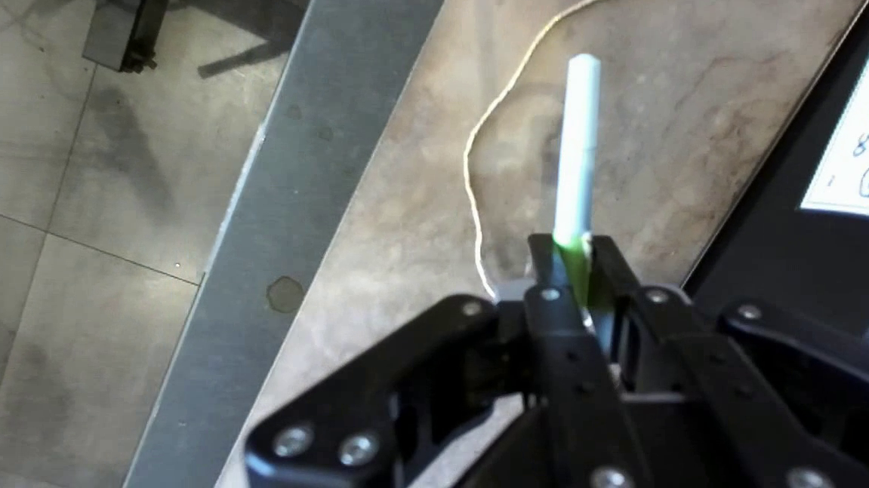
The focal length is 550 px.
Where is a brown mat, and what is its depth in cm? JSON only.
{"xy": [656, 172], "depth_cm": 25.7}
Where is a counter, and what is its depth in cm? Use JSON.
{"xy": [352, 96], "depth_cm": 23.5}
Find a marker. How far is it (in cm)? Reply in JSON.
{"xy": [579, 141], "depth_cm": 16.0}
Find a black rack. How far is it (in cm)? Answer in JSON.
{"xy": [768, 268], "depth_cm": 22.8}
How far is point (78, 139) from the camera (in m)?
1.03
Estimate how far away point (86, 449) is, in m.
1.21
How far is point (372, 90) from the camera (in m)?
0.23
